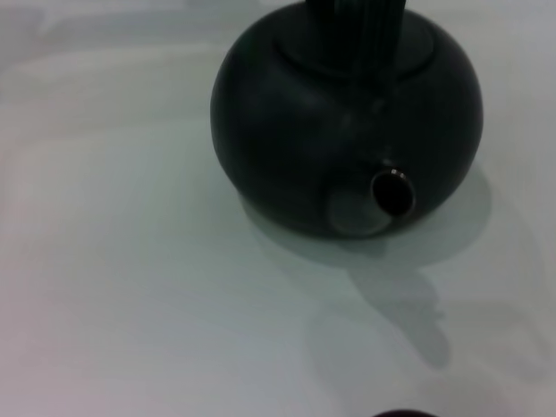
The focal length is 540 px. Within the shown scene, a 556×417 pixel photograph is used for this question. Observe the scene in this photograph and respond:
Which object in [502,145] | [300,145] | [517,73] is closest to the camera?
[300,145]

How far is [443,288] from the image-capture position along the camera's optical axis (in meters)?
0.252

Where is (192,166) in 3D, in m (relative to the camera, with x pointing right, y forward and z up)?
(-0.049, 0.308, 0.024)

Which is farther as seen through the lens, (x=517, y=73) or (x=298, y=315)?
(x=517, y=73)

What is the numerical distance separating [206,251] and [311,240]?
2.07 inches

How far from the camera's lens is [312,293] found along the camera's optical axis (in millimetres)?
249

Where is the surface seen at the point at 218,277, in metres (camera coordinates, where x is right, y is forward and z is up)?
(-0.028, 0.254, -0.032)

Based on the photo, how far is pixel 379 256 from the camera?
0.264 metres

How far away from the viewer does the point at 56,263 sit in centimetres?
25.8

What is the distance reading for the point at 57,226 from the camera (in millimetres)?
275

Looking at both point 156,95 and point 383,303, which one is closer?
point 383,303

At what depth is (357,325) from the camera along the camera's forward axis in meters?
0.237

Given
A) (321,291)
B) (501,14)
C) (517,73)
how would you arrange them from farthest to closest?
(501,14) > (517,73) > (321,291)

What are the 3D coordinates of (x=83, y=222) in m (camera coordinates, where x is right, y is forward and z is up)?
(-0.098, 0.277, -0.007)

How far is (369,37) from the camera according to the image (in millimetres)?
196

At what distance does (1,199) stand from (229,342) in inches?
5.89

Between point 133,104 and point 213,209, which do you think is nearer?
point 213,209

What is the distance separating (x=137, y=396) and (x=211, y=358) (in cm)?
3.2

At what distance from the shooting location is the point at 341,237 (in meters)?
0.261

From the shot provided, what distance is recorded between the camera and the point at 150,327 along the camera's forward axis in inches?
9.24

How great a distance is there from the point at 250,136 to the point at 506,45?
0.273 m

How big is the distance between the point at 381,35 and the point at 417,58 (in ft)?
0.117

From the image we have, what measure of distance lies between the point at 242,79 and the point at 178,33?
203 mm
